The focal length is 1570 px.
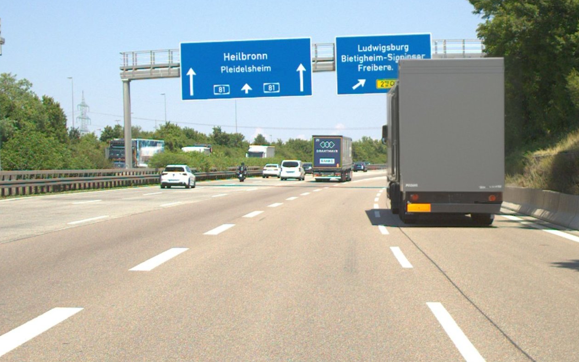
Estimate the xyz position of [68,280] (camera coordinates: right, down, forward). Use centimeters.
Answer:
(-286, 128, 2035)

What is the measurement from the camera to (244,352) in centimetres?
1301

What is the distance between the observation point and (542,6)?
61185mm

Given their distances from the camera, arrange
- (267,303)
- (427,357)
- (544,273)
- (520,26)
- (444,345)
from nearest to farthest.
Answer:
(427,357) < (444,345) < (267,303) < (544,273) < (520,26)

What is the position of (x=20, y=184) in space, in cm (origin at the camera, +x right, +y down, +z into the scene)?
(-1142, 15, 6685)

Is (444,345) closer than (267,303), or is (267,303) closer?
(444,345)

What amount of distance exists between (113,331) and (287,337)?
168 cm

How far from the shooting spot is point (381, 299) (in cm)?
1811

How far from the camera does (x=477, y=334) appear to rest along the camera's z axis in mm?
14611

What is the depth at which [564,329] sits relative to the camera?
15142mm

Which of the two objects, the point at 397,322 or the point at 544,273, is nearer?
the point at 397,322

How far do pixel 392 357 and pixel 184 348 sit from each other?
71.4 inches

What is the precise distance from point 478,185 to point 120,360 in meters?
26.5

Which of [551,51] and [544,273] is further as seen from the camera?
[551,51]

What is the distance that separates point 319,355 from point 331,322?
2687mm

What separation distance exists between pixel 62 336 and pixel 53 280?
6.23 metres

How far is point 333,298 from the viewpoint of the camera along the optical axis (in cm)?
1846

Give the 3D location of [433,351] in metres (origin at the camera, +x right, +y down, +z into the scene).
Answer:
(1.22, 1.44, 13.37)

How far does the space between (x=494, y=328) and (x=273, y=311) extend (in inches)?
102

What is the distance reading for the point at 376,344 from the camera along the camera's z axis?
13761mm

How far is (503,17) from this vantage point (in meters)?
68.8

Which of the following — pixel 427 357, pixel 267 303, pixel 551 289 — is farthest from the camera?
pixel 551 289

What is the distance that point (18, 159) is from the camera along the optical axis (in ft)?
262
